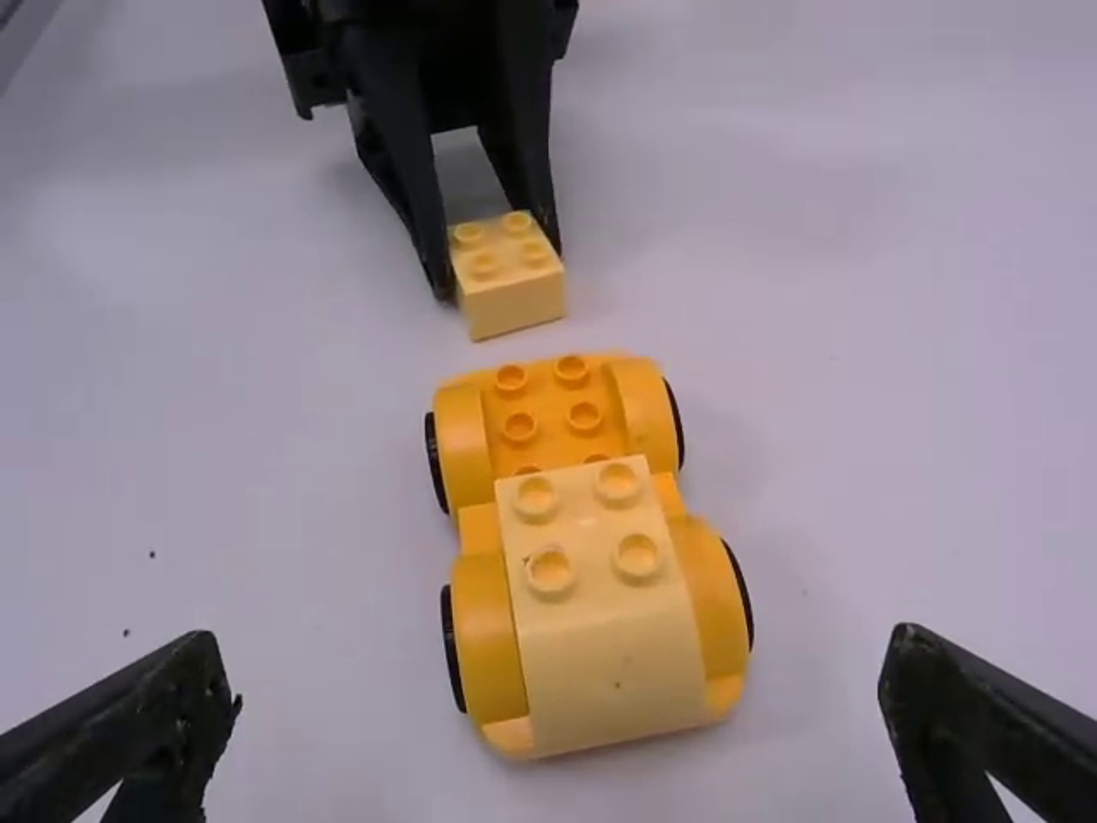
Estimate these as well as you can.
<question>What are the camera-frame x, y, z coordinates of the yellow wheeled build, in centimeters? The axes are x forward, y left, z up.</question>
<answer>[11.9, -0.9, -3.6]</answer>
